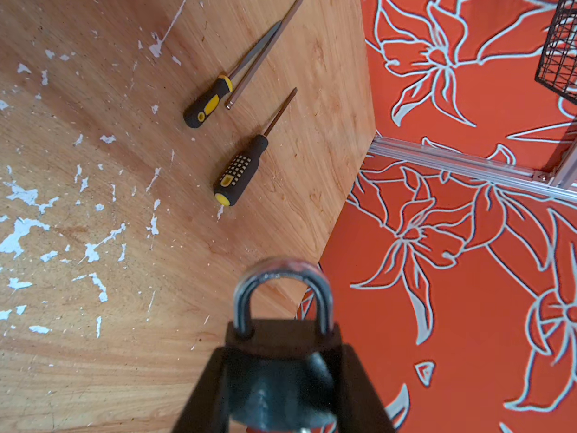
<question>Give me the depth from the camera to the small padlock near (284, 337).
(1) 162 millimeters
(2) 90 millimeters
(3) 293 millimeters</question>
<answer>2</answer>
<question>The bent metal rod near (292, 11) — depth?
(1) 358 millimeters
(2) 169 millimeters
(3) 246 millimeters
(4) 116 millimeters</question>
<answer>1</answer>
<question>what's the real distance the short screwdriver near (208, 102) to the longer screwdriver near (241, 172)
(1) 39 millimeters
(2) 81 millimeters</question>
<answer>2</answer>
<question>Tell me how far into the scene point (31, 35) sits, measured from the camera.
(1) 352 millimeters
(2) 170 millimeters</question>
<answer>2</answer>
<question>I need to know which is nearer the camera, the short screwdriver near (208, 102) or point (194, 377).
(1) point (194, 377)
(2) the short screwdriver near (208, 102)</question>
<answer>2</answer>
